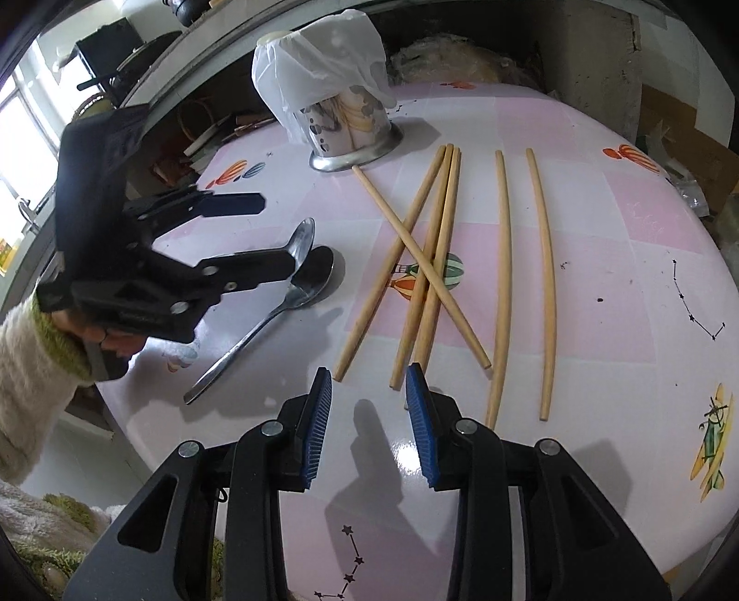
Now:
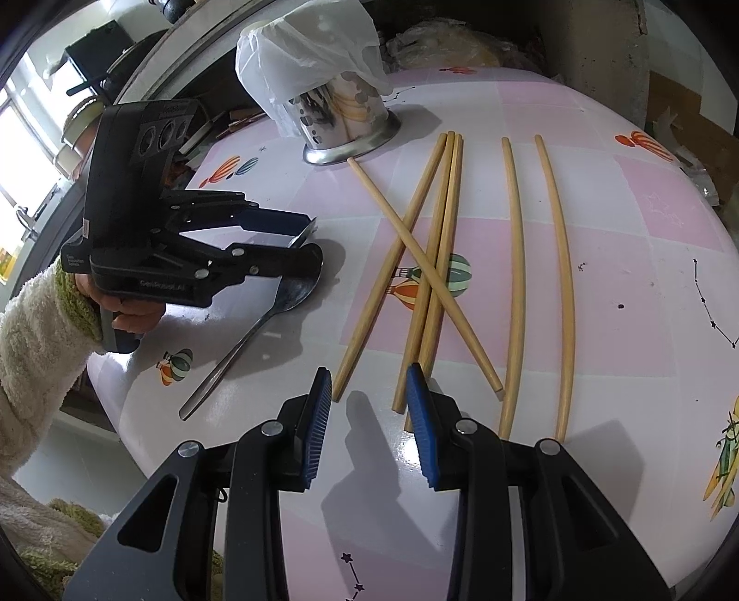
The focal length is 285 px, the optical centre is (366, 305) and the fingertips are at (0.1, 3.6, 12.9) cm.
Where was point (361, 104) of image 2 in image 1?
[367, 115]
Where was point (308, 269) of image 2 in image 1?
[318, 270]
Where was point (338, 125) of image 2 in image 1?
[344, 134]
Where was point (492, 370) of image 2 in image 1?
[482, 352]
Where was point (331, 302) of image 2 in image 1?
[336, 296]
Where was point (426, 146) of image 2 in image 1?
[426, 157]
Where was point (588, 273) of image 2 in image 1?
[570, 271]
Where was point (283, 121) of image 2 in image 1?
[293, 129]
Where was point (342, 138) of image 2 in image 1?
[347, 147]
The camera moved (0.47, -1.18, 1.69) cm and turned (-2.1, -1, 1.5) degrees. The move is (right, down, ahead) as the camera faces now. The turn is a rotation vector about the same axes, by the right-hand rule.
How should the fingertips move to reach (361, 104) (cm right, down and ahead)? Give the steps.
Same point in image 1: (367, 115)
Lens distortion: too large to triangulate
Depth by eye ≈ 22.2 cm
Right of the camera ≈ -0.4 cm
Down from the camera ≈ -19.2 cm
Offset = (right, down, depth) − fingertips = (-0.4, -19.2, 22.2) − (0.1, 3.6, 12.9) = (-0.5, -22.8, 9.3) cm
Would closing now pinch that exact spot? no
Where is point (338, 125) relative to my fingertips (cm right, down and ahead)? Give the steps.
Same point in image 1: (344, 134)
Lens distortion: too large to triangulate
Depth by eye ≈ 23.4 cm
Right of the camera ≈ -2.7 cm
Down from the camera ≈ -17.4 cm
Offset = (right, down, depth) − fingertips = (-2.7, -17.4, 23.4) − (0.1, 3.6, 12.9) = (-2.8, -21.0, 10.5) cm
Would closing now pinch that exact spot? no
